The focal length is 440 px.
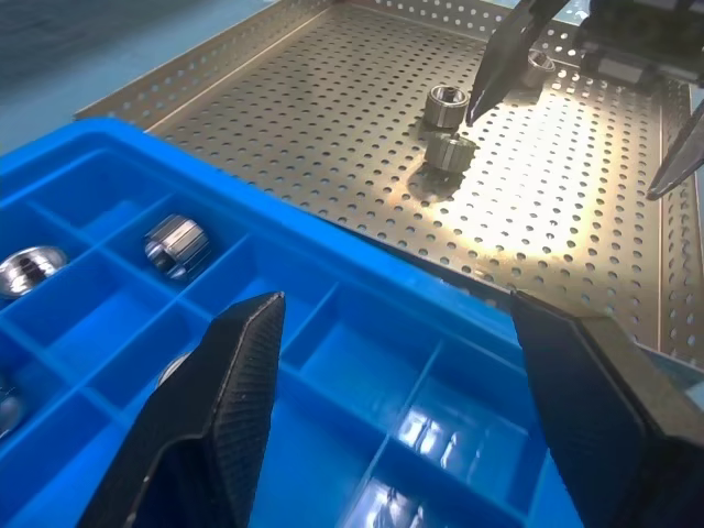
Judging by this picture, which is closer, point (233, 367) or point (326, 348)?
point (233, 367)

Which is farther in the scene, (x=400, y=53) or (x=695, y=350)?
(x=400, y=53)

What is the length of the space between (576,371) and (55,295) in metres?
0.221

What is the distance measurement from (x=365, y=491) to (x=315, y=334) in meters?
0.070

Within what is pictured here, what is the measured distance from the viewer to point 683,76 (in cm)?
17.6

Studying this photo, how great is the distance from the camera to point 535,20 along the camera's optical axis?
0.584 ft

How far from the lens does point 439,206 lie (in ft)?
1.029

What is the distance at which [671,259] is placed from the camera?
28.3 cm

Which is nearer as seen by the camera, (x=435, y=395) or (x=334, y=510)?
(x=334, y=510)

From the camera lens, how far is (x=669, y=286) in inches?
10.64

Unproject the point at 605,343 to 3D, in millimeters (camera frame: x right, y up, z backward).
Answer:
(42, -12, -72)

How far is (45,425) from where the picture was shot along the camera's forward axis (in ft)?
0.526

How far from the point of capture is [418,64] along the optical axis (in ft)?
1.479

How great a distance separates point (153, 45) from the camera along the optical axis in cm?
43.0

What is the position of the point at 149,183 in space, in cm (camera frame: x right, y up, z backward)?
(-11.5, 5.0, -24.2)

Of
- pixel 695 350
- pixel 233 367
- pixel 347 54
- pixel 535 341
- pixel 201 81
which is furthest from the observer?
pixel 347 54

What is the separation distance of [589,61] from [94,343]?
271 mm

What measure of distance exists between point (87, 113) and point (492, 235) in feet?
0.972

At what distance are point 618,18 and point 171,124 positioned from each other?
31.8cm

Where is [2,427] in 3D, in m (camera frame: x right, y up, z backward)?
(-0.140, -0.062, -0.171)

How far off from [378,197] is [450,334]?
0.153 metres

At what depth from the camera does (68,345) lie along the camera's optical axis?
0.672 feet

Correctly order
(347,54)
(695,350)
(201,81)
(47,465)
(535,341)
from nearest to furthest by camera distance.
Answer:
1. (535,341)
2. (47,465)
3. (695,350)
4. (201,81)
5. (347,54)
